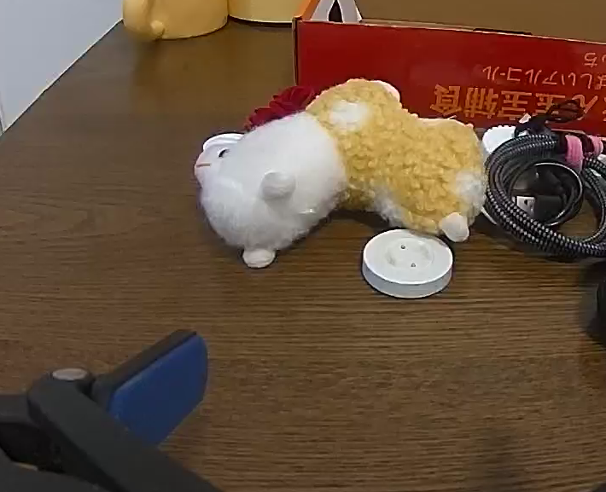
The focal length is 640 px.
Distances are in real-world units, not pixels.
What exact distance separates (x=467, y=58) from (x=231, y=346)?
229 mm

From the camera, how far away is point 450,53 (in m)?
0.37

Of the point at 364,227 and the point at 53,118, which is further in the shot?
the point at 53,118

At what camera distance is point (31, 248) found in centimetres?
31.6

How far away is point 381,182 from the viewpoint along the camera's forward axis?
0.29 metres

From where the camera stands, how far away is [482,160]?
294 mm

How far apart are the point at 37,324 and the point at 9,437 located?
0.19 meters

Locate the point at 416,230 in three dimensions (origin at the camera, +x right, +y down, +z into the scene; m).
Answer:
(0.054, -0.007, 0.299)

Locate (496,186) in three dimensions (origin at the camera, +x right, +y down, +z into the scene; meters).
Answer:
(0.096, -0.029, 0.306)

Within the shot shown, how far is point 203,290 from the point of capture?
0.29 meters

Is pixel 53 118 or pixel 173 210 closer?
pixel 173 210

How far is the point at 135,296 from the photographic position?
285 millimetres

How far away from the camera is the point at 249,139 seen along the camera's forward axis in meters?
0.30

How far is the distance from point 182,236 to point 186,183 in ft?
0.17

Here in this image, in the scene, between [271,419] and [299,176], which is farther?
[299,176]

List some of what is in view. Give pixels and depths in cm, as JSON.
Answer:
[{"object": "white disc", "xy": [407, 263], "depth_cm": 28.3}, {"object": "plush toy", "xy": [338, 170], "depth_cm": 29.8}]

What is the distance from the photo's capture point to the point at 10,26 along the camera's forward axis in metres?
0.90

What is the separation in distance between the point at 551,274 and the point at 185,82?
32.7 cm
